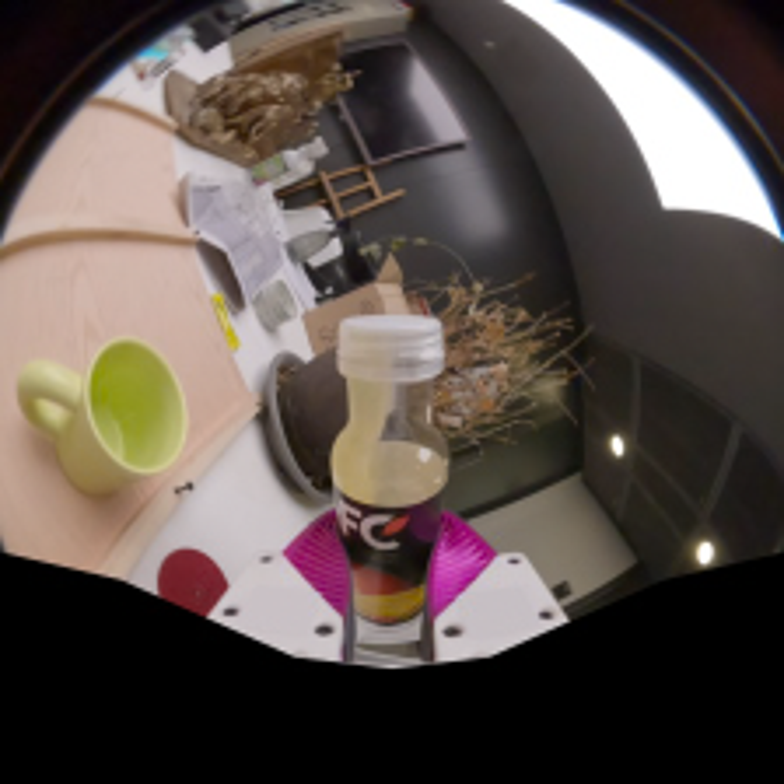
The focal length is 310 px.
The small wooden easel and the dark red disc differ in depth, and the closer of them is the dark red disc.
